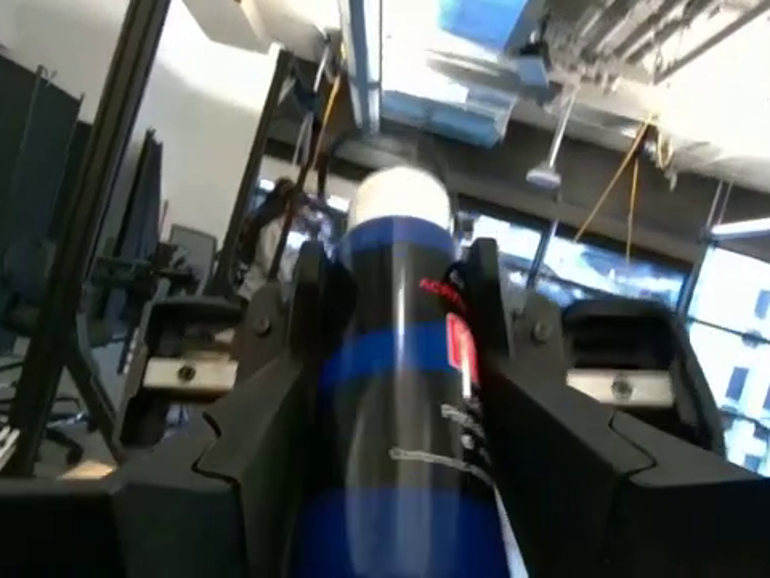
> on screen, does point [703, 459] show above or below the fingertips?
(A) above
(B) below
B
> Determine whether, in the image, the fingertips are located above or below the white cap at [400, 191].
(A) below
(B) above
A
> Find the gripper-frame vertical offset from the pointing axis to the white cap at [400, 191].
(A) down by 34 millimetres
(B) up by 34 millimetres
B
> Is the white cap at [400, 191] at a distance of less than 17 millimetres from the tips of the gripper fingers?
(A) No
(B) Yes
A
